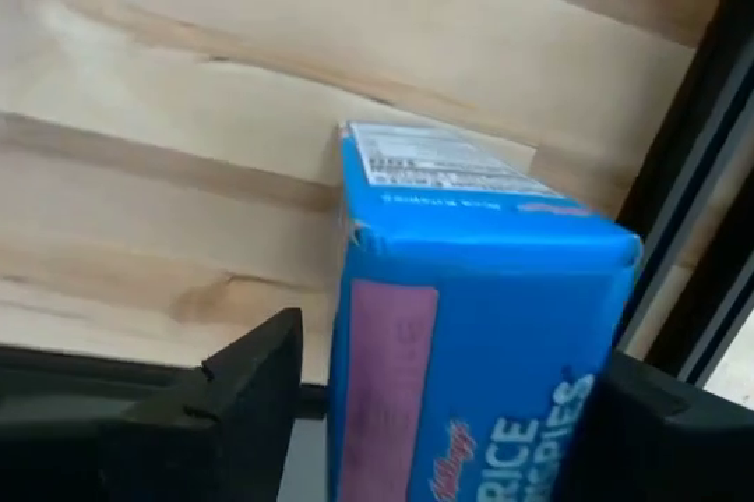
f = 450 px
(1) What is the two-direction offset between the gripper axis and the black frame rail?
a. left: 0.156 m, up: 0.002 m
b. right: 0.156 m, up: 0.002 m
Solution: b. right: 0.156 m, up: 0.002 m
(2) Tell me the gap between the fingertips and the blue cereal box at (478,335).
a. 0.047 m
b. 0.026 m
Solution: a. 0.047 m
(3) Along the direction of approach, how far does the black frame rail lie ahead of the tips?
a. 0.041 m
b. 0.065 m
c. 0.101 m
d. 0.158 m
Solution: c. 0.101 m
